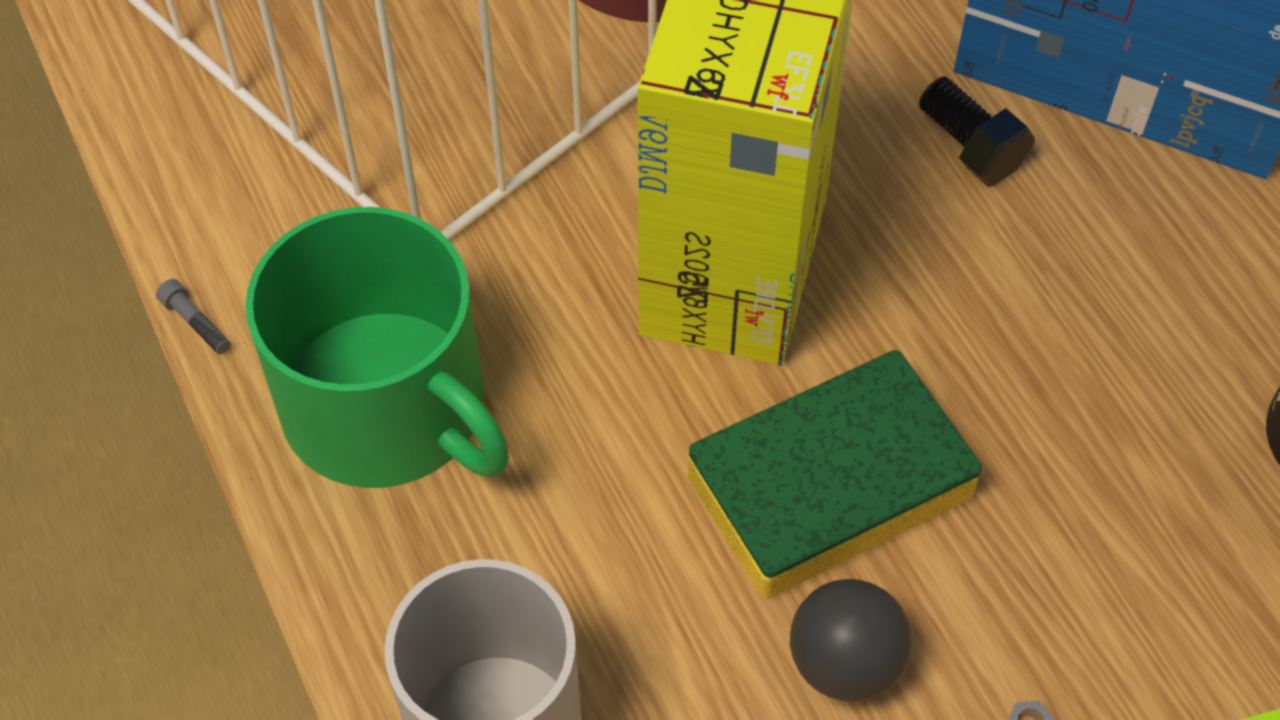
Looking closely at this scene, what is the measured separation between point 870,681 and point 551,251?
10.20 inches

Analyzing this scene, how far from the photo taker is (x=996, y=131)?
83.8 centimetres

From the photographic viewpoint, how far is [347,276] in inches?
31.09

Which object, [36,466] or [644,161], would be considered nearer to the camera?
[644,161]

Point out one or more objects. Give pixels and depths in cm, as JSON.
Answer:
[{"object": "mug", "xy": [366, 329], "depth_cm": 81.4}, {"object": "ball", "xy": [850, 640], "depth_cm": 69.0}]

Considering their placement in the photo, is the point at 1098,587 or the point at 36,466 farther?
the point at 36,466

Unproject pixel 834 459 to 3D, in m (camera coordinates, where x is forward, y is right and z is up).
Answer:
(0.753, 0.080, -0.041)

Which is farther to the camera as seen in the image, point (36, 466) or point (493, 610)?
point (36, 466)

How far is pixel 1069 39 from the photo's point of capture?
2.776 ft

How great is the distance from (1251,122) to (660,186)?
0.973 ft

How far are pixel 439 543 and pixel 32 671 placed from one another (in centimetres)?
87.6

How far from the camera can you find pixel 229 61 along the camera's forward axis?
86.7 cm

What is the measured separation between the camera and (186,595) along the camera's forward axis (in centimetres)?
154.7

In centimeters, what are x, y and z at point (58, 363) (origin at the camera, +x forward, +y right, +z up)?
(167.1, -52.8, -0.3)

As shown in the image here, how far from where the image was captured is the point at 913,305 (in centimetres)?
82.5

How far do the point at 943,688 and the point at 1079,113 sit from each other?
0.306 metres

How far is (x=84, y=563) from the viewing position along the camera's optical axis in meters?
1.563

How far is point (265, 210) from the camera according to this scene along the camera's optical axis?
2.801 feet
